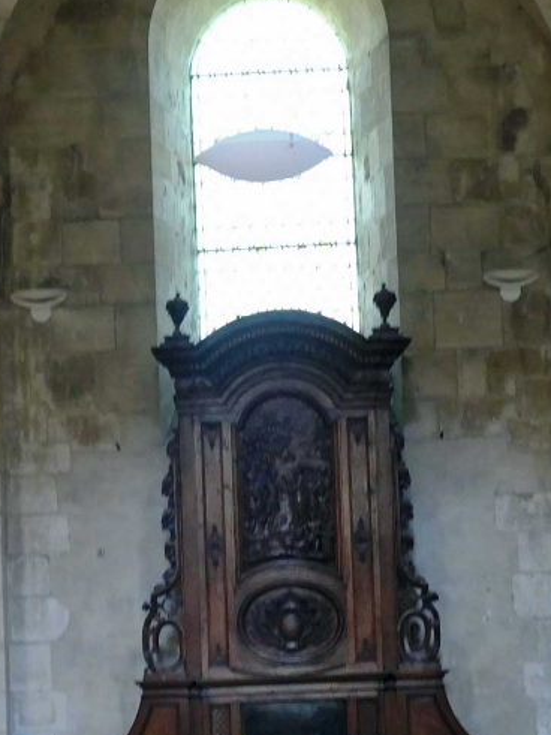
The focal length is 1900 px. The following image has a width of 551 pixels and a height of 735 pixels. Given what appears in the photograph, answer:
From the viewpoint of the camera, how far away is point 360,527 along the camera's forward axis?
11.8 meters

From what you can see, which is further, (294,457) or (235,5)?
(235,5)

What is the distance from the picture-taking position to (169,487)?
11.9 meters

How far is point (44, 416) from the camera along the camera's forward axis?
1288 centimetres

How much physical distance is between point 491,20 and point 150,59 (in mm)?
2403

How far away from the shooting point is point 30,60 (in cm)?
1337

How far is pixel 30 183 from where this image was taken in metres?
13.2

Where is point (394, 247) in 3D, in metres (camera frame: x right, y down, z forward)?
(0.81, -0.81, 12.93)

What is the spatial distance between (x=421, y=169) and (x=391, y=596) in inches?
122

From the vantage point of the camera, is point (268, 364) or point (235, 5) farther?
point (235, 5)

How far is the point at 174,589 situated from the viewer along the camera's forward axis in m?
11.9

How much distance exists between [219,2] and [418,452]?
381 cm

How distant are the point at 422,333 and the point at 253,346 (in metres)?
1.44

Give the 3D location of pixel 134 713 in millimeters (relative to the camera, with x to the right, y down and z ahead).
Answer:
(-937, 2291, 12544)

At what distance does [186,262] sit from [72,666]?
3.03 meters

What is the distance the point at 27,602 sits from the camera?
1269 centimetres

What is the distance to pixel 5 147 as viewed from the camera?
13.2m

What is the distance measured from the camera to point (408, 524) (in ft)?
39.3

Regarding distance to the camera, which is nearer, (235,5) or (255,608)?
(255,608)

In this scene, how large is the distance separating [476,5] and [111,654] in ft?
16.9

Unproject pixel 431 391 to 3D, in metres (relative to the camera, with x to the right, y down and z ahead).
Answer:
(1.05, 0.16, 12.73)
